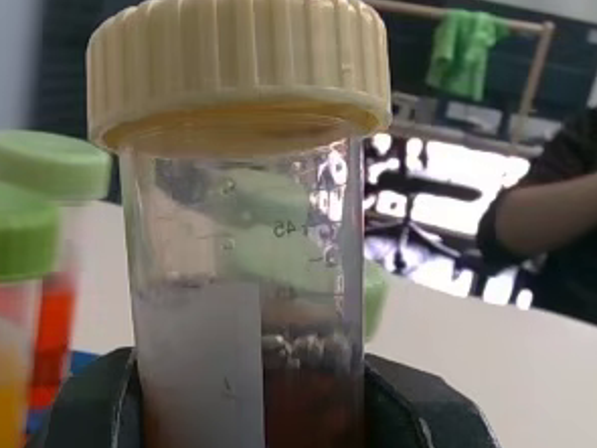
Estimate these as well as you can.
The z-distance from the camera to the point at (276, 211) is 81 millimeters.
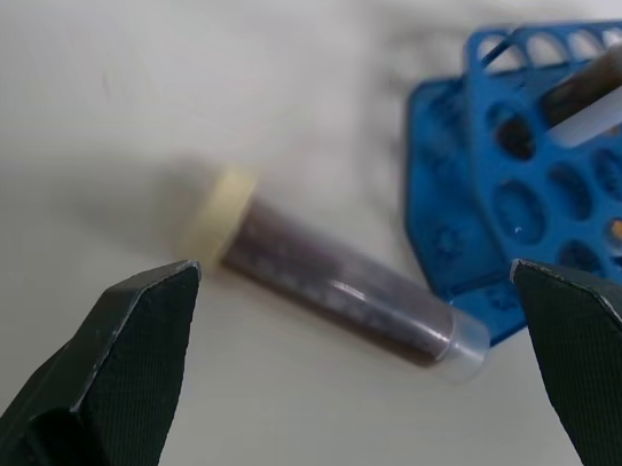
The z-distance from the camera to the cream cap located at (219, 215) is 143 millimeters.
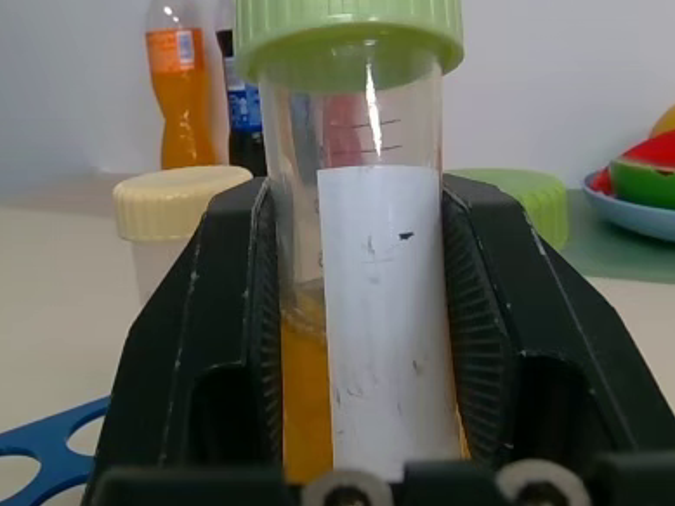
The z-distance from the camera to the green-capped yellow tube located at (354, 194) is 86 millimeters.
